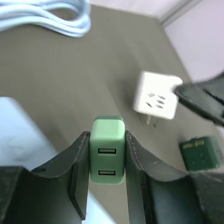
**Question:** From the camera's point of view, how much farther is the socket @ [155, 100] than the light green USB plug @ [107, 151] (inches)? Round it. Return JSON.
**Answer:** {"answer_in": 5}

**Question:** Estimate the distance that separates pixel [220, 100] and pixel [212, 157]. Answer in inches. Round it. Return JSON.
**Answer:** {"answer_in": 5}

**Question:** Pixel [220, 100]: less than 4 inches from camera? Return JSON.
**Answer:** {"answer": false}

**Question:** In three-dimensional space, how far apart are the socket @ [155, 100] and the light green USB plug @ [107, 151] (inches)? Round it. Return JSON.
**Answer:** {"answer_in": 6}

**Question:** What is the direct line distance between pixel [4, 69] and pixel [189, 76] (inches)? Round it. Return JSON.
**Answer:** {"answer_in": 22}

